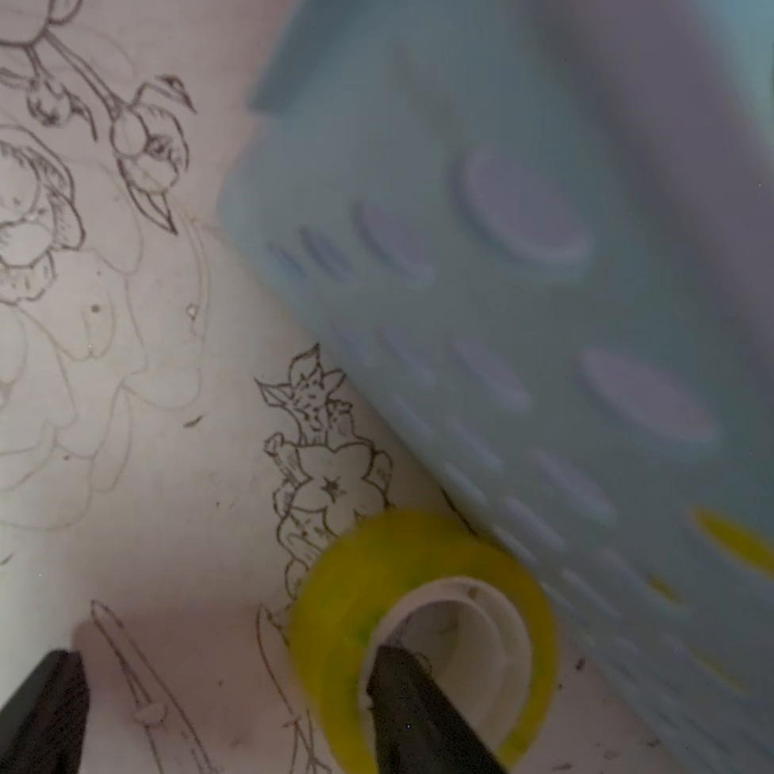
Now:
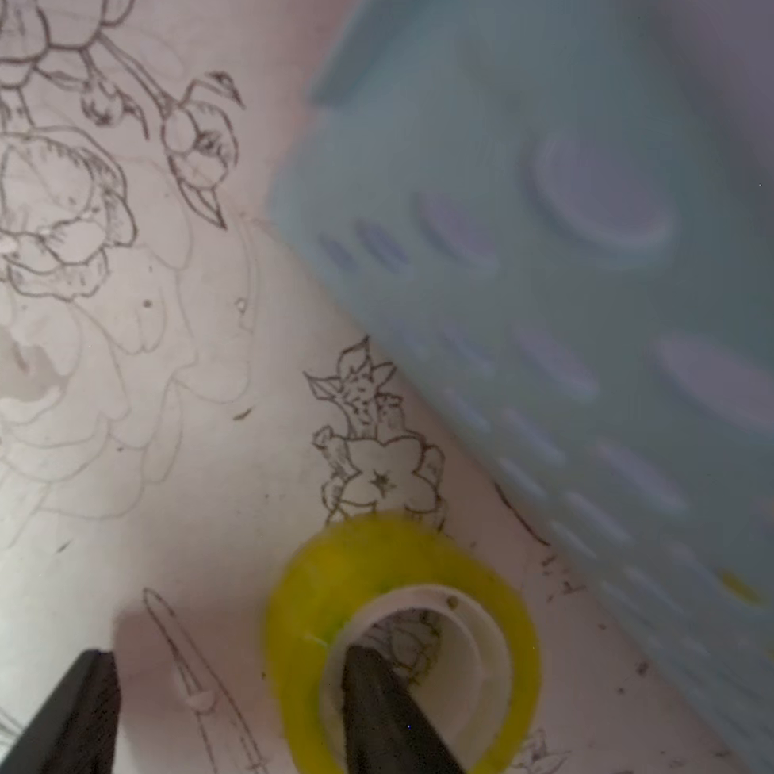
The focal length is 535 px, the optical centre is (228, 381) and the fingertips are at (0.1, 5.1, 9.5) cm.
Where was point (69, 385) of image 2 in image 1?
[13, 391]
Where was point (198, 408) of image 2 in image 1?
[148, 415]
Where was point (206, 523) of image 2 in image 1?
[156, 531]
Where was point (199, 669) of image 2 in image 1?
[149, 681]
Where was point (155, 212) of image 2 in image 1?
[104, 216]
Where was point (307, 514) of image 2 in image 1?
[258, 521]
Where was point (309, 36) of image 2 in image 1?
[259, 44]
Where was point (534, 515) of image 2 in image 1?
[478, 519]
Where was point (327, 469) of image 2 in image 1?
[278, 476]
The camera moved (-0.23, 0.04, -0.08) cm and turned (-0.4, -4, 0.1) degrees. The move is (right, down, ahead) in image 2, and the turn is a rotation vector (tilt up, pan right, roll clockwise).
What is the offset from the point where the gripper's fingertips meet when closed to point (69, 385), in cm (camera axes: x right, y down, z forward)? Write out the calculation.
Same point in image 1: (13, 391)
Lens distortion: small
Without the rotation = (13, 391) rotated by (0.4, 4, -0.1) degrees = (55, 387)
Disparity in x = 55 − 69 = -14 px
Pixels from centre = 55 − 228 = -173 px
Depth = (focal length × move right − pixels from centre × move ahead) / disparity = (535 × (-0.23) − (-173) × (-0.08)) / (-14) = (-123.05 − 13.84) / (-14) = -136.89 / (-14) = 9.8 cm
Right of the camera = (x − centre x) × depth / focal length = (69 − 228) × 9.8 / 535 = -2.9 cm
Down from the camera = (y − centre y) × depth / focal length = (385 − 381) × 9.8 / 535 = 0.1 cm
From the fingertips = (right, down, depth) − fingertips = (-2.9, 0.1, 9.8) − (0.1, 5.1, 9.5) = (-3.0, -5.0, 0.3) cm
Would closing now pinch that exact spot? no
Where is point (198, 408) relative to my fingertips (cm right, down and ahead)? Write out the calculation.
Same point in image 1: (148, 415)
Lens distortion: small
Without the rotation = (148, 415) rotated by (0.4, 4, -0.1) degrees = (186, 411)
Disparity in x = 186 − 198 = -12 px
Pixels from centre = 186 − 228 = -42 px
Depth = (focal length × move right − pixels from centre × move ahead) / disparity = (535 × (-0.23) − (-42) × (-0.08)) / (-12) = (-123.05 − 3.36) / (-12) = -126.41 / (-12) = 10.5 cm
Right of the camera = (x − centre x) × depth / focal length = (198 − 228) × 10.5 / 535 = -0.6 cm
Down from the camera = (y − centre y) × depth / focal length = (408 − 381) × 10.5 / 535 = 0.5 cm
From the fingertips = (right, down, depth) − fingertips = (-0.6, 0.5, 10.5) − (0.1, 5.1, 9.5) = (-0.7, -4.6, 1.0) cm
Would closing now pinch that exact spot? no
